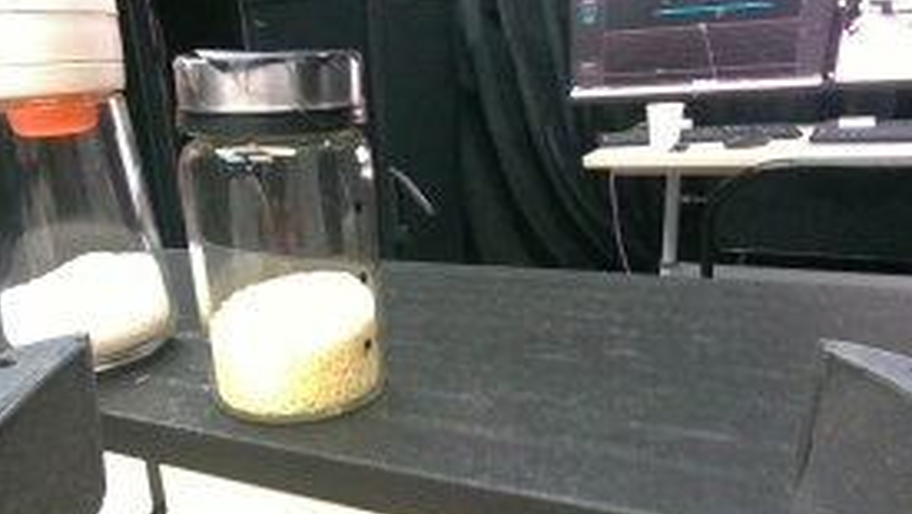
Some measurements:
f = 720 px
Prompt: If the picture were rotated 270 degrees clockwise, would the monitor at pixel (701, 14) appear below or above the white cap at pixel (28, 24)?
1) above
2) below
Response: 1)

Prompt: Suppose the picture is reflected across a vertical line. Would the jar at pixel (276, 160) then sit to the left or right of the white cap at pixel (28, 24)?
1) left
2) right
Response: 1)

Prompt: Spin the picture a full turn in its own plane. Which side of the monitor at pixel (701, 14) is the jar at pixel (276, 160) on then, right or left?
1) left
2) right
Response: 1)

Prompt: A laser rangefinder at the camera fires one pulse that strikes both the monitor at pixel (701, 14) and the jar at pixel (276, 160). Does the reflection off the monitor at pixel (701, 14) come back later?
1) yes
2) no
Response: 1)

